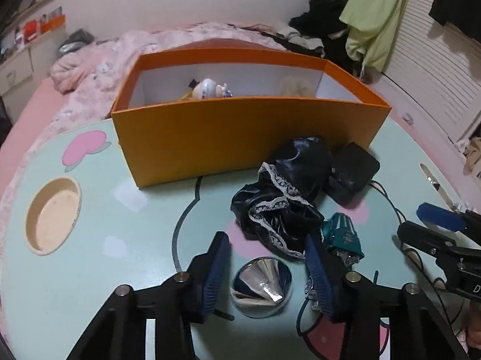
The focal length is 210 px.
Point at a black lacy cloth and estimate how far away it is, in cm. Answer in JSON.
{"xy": [284, 205], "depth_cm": 11.6}
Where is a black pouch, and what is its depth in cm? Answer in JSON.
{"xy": [301, 172], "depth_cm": 12.1}
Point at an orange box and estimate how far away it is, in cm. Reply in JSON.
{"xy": [247, 134], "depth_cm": 13.3}
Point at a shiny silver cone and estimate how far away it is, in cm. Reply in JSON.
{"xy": [262, 286], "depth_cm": 9.5}
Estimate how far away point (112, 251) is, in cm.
10.1
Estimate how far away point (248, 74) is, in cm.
21.6
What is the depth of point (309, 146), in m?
0.127
